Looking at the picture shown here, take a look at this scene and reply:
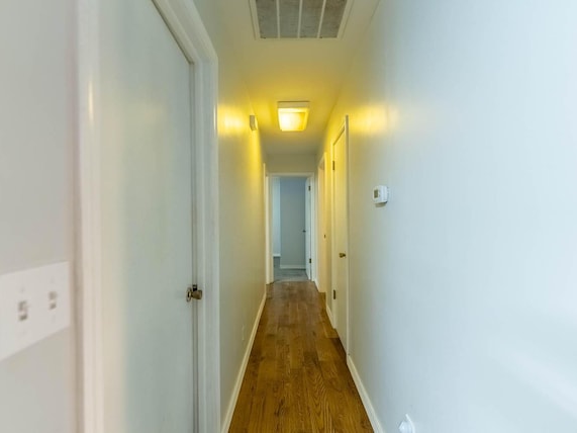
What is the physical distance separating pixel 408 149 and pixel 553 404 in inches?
37.1

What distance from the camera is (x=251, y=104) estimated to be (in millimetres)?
3102

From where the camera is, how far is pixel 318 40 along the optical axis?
209 cm

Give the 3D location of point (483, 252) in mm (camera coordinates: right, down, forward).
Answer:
(498, 92, 813)

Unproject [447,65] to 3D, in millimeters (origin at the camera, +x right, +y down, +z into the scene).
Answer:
(494, -470, 991)

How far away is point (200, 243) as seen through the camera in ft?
4.83

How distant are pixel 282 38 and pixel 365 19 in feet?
1.71

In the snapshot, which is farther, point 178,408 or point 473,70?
point 178,408

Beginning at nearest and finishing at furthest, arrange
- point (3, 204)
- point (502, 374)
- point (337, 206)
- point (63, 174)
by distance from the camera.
point (3, 204), point (63, 174), point (502, 374), point (337, 206)

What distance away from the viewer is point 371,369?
6.32 feet

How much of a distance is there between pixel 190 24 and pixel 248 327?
229cm

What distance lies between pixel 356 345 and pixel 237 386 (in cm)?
88

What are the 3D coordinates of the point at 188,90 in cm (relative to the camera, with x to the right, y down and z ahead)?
(-45, -56, 143)

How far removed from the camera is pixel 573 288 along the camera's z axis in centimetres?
57

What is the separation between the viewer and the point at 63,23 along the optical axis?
54 cm

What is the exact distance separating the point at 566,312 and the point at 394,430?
1211mm

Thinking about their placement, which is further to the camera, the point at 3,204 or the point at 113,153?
the point at 113,153

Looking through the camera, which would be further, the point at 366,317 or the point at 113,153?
the point at 366,317

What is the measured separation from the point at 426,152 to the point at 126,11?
1.01 m

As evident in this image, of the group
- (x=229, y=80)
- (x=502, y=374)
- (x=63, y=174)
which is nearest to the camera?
(x=63, y=174)

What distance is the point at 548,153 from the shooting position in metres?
0.61

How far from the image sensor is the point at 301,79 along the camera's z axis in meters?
2.66

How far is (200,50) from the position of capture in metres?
1.39
